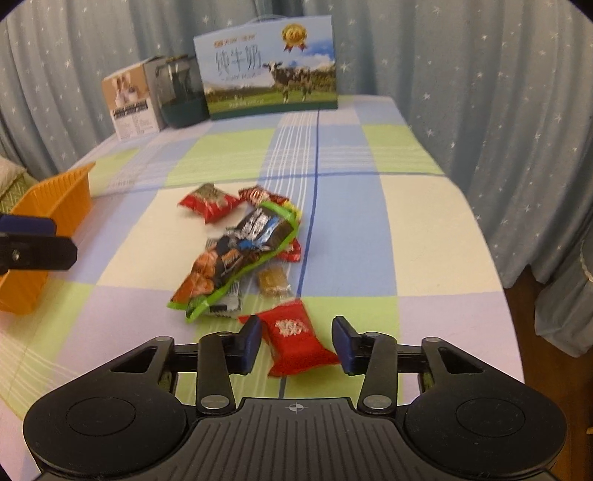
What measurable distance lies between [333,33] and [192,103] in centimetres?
32.9

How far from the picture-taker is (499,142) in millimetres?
696

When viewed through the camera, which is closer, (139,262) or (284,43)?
(139,262)

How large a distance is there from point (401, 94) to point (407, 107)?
0.154 feet

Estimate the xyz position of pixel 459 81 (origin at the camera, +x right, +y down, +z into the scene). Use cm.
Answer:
(44.2, -47.2, 53.9)

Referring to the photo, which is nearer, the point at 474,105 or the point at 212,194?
the point at 212,194

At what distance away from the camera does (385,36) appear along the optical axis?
503mm

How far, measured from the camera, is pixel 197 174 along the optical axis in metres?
0.371

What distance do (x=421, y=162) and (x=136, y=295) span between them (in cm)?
37.2

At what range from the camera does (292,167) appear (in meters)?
0.347

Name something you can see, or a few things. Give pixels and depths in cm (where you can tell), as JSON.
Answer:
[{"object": "dark red wrapper", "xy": [259, 194]}, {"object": "small white box", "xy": [130, 104], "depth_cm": 50.5}, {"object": "small brown sweet", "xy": [272, 282], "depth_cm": 21.2}, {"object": "red snack packet", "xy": [297, 342], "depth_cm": 13.9}, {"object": "dark green jar", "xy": [180, 93], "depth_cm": 49.4}, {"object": "orange tray", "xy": [56, 215]}]

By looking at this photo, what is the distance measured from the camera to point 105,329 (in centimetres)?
20.5

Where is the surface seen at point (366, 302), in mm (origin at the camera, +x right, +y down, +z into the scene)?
(53, 34, 203)

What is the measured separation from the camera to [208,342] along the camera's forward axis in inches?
3.47

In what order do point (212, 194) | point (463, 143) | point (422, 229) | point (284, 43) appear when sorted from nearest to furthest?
1. point (422, 229)
2. point (212, 194)
3. point (284, 43)
4. point (463, 143)

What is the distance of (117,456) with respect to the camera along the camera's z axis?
3.4 centimetres

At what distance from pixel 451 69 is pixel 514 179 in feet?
1.586

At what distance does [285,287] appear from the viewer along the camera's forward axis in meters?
0.210
